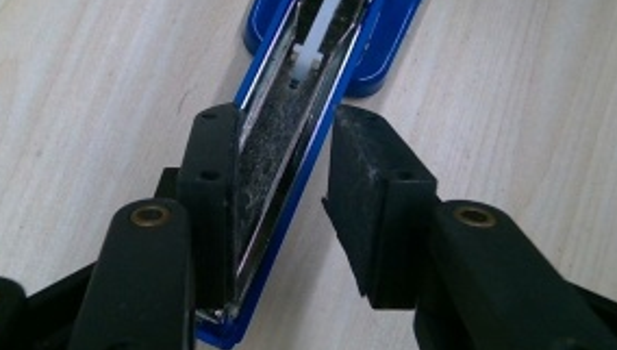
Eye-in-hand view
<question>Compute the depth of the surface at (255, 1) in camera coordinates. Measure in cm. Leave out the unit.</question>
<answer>15.1</answer>
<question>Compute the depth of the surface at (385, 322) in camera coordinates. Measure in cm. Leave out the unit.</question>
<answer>14.6</answer>
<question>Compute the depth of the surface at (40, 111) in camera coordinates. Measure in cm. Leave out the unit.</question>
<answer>14.3</answer>
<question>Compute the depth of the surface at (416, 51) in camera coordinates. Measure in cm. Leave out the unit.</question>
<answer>16.5</answer>
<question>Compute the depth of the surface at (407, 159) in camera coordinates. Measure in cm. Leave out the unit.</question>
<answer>8.4</answer>
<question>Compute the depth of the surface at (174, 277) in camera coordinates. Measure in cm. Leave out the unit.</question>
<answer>6.1</answer>
